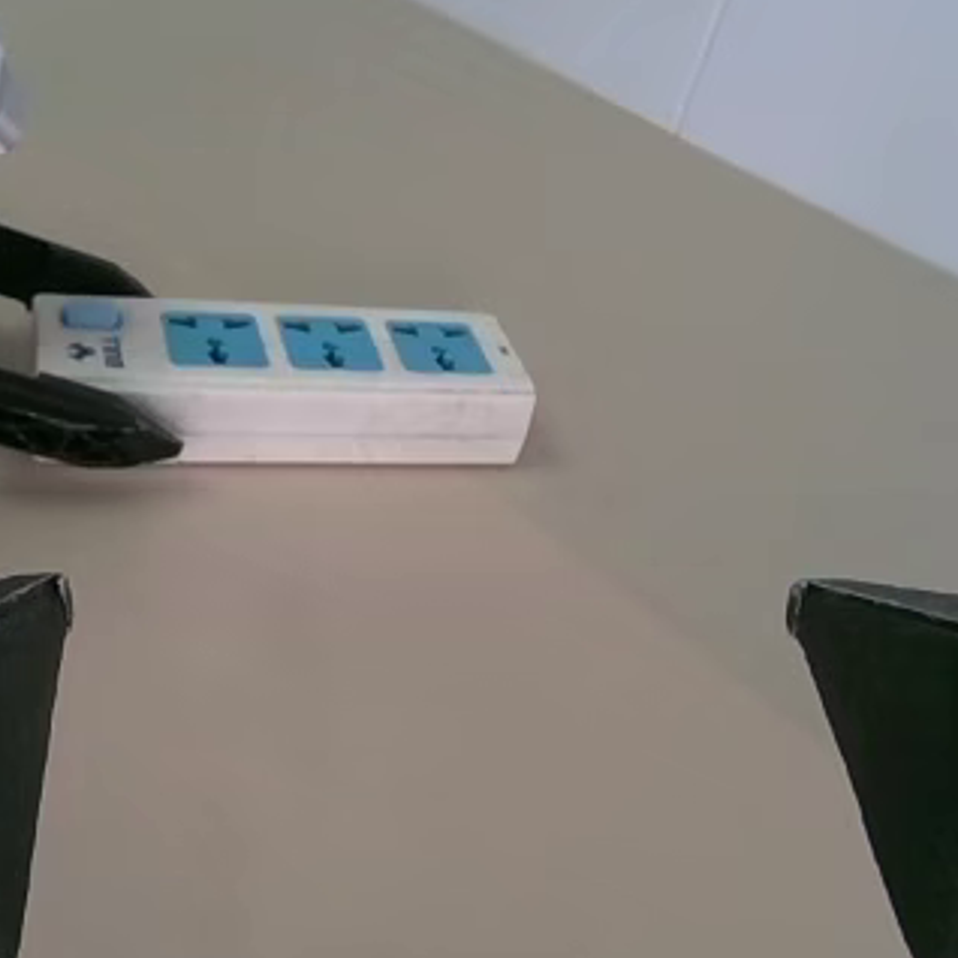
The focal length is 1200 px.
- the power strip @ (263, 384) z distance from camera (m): 0.401
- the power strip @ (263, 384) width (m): 0.058
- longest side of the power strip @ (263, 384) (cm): 16.3
